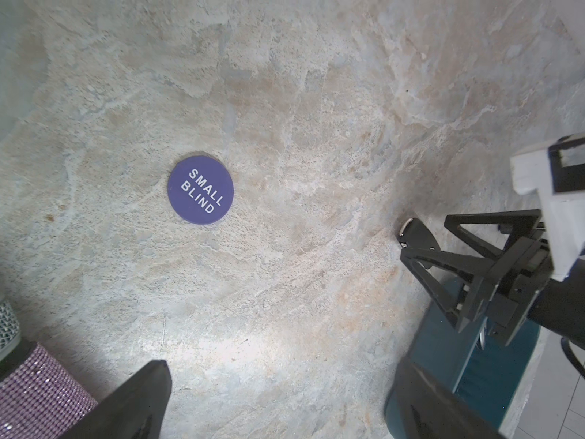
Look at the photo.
Comparing point (2, 285) with point (416, 142), the nearer to the camera is point (2, 285).
Between point (61, 22) and point (419, 419), the object deeper in the scene is point (61, 22).
The distance from the camera to point (82, 52) is 142 millimetres.
As far as I can tell, point (294, 102) is 206 millimetres from the camera.
The straight-line distance between point (82, 52) and point (419, 419) is 230 millimetres.
The estimated depth of point (444, 53) from the camera is 275 millimetres.
